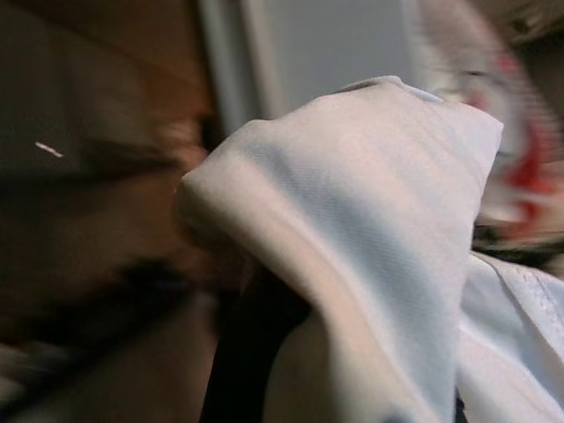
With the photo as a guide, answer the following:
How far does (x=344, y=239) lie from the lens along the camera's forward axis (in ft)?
0.207

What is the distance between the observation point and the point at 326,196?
6.5 cm

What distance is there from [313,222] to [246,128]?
2.7 cm

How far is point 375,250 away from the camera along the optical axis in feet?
0.209

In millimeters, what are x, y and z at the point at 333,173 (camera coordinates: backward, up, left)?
(-66, 7, -9)

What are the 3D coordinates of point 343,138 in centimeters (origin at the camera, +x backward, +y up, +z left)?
(-7.3, 1.5, -1.2)

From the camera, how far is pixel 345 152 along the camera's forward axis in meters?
0.070

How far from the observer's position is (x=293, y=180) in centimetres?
6.7

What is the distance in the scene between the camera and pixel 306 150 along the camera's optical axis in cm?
6.9

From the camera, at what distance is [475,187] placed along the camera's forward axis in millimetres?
84

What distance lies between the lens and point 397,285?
62mm

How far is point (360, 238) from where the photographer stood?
0.064m

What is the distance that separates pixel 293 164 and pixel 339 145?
10mm

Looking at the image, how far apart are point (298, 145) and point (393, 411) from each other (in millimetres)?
47

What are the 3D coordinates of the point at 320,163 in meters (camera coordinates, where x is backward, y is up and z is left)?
(-0.067, 0.009, -0.006)
